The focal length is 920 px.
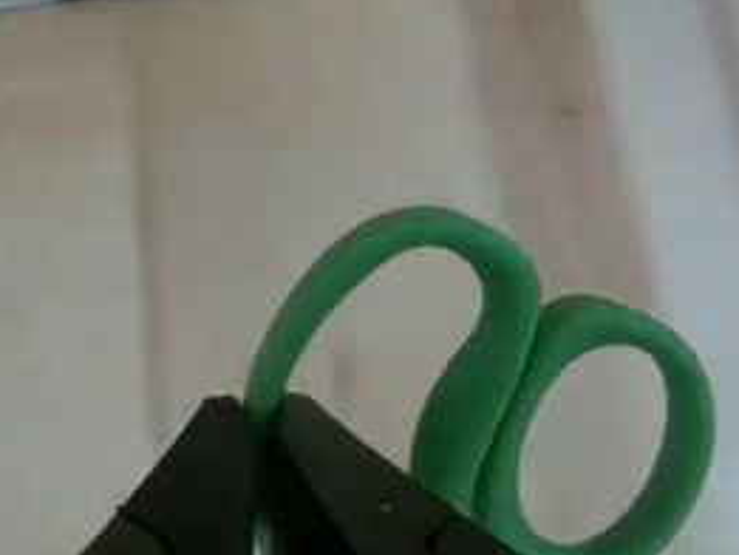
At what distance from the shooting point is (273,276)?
0.738ft

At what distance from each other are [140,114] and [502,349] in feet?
0.48

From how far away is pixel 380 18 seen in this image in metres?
0.26

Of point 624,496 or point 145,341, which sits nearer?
point 145,341

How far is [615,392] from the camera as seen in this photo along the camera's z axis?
245 mm

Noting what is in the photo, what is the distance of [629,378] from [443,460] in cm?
14.6

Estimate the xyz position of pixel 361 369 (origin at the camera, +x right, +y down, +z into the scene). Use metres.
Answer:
(-0.003, 0.022, 0.225)

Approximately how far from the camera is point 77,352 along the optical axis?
0.668ft

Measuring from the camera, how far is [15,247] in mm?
206

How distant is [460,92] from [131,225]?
0.10 meters

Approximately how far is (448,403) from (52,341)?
0.12 m

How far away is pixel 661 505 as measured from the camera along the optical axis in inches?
4.87

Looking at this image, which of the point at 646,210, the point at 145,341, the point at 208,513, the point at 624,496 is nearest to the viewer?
the point at 208,513

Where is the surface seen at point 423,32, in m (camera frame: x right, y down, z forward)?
(0.014, -0.068, 0.262)

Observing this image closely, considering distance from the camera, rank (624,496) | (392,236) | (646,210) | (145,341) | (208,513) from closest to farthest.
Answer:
(208,513)
(392,236)
(145,341)
(624,496)
(646,210)

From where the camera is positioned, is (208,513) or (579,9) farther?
(579,9)

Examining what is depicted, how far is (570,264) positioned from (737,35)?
0.10 metres

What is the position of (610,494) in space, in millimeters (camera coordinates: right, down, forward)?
(56, 52, 236)

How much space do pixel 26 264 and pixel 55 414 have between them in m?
0.04

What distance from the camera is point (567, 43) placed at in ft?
0.91

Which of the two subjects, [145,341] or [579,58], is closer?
[145,341]

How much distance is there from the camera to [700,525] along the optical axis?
24.1cm

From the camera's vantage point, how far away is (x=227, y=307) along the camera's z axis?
8.62 inches
